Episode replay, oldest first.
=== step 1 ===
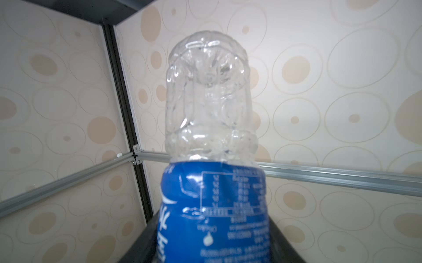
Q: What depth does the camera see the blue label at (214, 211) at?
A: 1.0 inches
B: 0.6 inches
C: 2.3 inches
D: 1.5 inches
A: C
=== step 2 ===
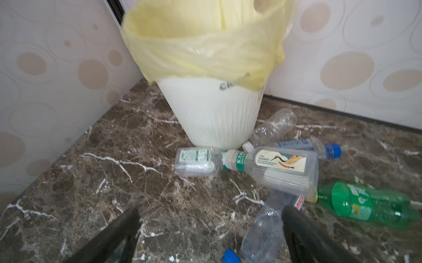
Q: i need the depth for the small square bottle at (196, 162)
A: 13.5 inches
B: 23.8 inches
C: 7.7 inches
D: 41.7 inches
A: A
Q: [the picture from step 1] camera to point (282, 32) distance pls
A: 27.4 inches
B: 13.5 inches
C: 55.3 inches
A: B
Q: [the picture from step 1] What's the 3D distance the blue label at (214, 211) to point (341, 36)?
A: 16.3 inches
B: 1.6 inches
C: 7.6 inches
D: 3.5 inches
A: A
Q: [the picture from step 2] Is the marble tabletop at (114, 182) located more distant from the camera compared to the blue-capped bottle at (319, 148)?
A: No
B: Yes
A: B
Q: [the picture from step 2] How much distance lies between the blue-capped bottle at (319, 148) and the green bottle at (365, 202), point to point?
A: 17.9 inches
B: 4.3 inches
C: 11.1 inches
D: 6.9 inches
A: B
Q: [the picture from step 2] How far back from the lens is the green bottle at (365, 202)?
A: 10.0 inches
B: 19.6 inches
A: A
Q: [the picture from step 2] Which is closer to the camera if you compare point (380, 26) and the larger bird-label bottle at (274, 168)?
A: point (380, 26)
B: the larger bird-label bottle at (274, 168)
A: B
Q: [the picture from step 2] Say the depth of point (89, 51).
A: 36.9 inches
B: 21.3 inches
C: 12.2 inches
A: B
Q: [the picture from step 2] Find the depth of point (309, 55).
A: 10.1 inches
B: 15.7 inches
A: B
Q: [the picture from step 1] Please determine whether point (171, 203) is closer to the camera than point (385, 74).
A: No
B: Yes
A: B
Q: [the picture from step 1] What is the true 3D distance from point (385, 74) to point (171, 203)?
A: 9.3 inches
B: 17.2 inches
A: B
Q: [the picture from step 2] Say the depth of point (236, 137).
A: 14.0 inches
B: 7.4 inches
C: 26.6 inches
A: A
